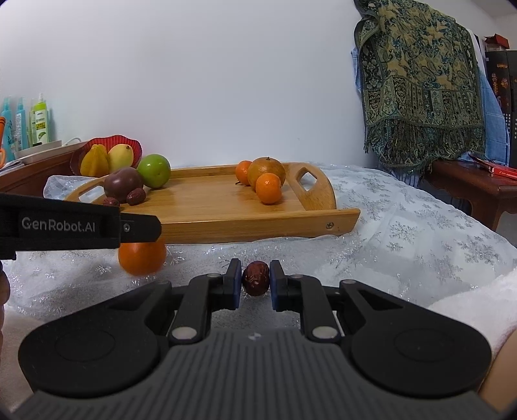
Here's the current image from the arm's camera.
Question: If an ultrasonic sensor beside the lens pinged both, which echo would return first: the wrinkled red date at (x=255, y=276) or the smaller tangerine at (x=268, y=187)?
Answer: the wrinkled red date

Question: Which direction, left or right, would a camera pan that heads away from the red bowl at (x=74, y=165)?
Answer: right

Question: If the camera turned toward the red bowl at (x=74, y=165) and badly overshot, from which edge of the view would the red bowl at (x=74, y=165) leave, left or right?
Answer: right

